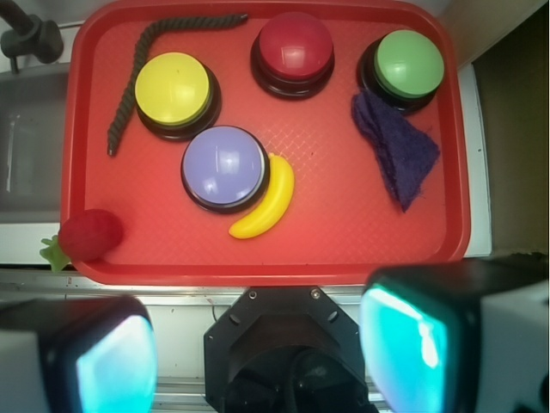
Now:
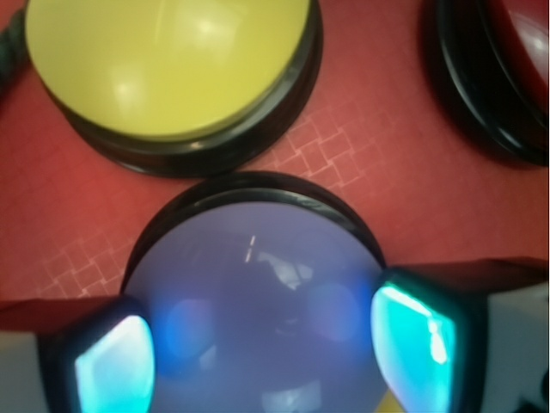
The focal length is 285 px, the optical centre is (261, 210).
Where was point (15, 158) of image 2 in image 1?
[132, 152]
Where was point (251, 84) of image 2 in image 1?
[201, 102]
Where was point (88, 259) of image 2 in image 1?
[167, 176]
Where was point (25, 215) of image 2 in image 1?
[140, 169]
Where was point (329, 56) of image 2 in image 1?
[225, 89]
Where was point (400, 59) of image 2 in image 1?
[248, 82]
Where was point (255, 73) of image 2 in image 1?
[201, 99]
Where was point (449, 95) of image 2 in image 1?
[266, 87]
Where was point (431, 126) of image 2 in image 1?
[265, 98]
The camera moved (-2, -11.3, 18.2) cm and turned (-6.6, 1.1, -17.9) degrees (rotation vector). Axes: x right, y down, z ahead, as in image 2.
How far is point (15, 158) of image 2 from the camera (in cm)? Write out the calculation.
In image 1: (132, 152)
Lens distortion: too large to triangulate
Depth by eye ≈ 9.4 cm
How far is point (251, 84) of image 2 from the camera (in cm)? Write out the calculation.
In image 1: (201, 102)
Lens distortion: small
Without the rotation = (201, 102) rotated by (6.6, -1.1, 17.9) degrees = (235, 47)
Shift in y = 47 - 84 = -37 px
Pixels from centre = 47 - 210 = -163 px
Depth = (focal length × move down - pixels from centre × move ahead) / shift = (285 × (-11.3) - (-163) × 18.2) / (-37) = (-3220.5 - (-2966.6)) / (-37) = -253.9 / (-37) = 6.9 cm
